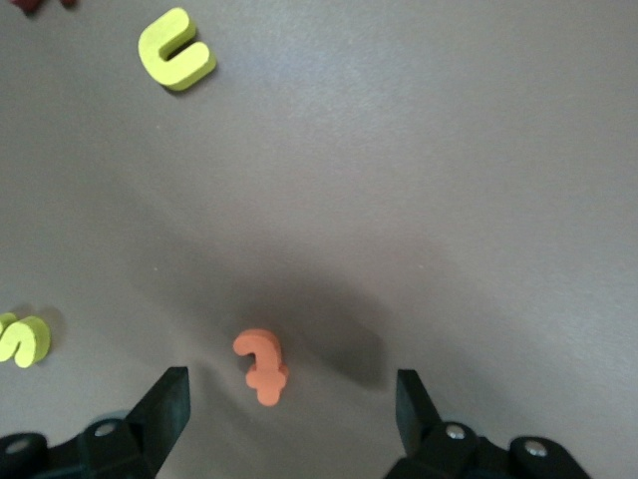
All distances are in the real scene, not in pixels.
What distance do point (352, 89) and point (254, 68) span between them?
0.039m

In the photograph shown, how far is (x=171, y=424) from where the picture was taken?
0.134 meters

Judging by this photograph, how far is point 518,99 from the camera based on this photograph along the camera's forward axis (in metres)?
0.147

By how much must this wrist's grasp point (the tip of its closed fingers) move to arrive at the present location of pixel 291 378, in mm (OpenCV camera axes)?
(-2, -1, 1)

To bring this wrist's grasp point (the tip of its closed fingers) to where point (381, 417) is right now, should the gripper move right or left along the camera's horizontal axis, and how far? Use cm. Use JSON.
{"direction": "right", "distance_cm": 3.6}

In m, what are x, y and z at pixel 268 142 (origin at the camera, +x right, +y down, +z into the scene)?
(-0.021, -0.039, 0.154)

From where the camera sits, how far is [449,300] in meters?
0.156

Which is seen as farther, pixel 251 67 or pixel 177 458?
pixel 177 458

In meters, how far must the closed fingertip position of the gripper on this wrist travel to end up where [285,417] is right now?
0.018

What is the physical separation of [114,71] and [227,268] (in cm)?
9.2

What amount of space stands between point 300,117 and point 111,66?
8.0 centimetres

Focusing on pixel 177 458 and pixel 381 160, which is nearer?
pixel 381 160

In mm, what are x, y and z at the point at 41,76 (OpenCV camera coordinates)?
(-115, -67, 156)

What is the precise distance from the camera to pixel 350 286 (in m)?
0.159

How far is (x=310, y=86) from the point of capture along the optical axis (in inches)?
5.93

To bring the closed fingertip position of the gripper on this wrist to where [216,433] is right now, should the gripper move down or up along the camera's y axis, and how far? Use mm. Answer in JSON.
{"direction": "down", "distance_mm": 26}

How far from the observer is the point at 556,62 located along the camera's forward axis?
0.144 m

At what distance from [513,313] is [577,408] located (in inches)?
1.92

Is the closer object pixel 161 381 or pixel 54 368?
pixel 161 381

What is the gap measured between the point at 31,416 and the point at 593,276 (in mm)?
251

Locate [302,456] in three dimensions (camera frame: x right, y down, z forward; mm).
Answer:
(-8, 95, 169)

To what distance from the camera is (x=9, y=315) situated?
166mm

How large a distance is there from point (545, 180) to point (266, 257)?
0.115 metres

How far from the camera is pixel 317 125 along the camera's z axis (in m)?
0.152

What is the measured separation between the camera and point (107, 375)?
17.0 cm
